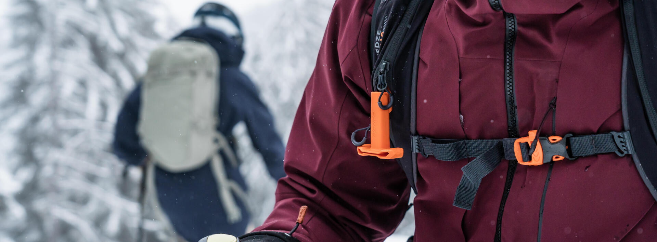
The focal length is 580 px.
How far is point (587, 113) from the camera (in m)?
0.78
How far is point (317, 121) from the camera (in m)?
0.92
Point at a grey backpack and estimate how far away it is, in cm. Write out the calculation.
Location: (186, 116)
Edges: (169, 42), (229, 221)
Apparent size = √((229 − 169)² + (221 − 42)²) = 189 px
True size ≈ 66.0 cm
Distance = focal length × true size / apparent size = 580 × 66.0 / 189 = 202.5 cm
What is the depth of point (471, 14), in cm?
80.6
